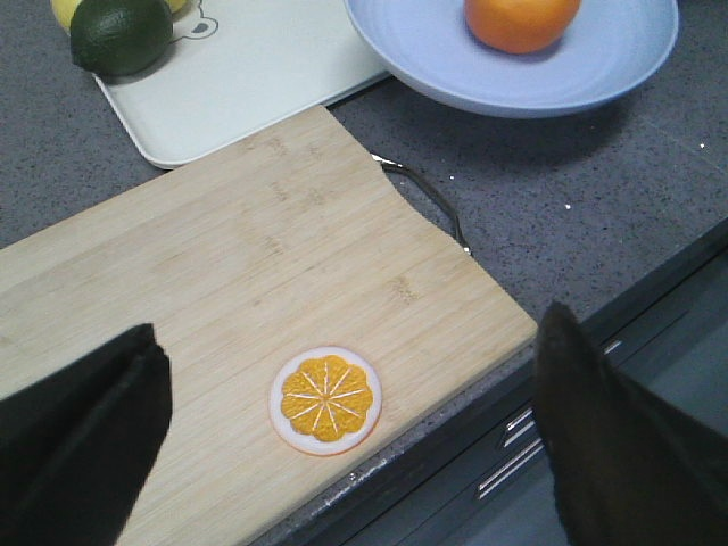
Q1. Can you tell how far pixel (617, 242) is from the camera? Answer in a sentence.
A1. It's about 35.8 centimetres away.

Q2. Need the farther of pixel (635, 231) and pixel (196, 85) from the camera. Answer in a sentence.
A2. Pixel (196, 85) is farther.

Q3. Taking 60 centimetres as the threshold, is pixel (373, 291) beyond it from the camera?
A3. no

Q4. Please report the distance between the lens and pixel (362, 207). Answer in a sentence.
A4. It's 36.7 centimetres away.

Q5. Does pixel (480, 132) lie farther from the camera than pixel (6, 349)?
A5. yes

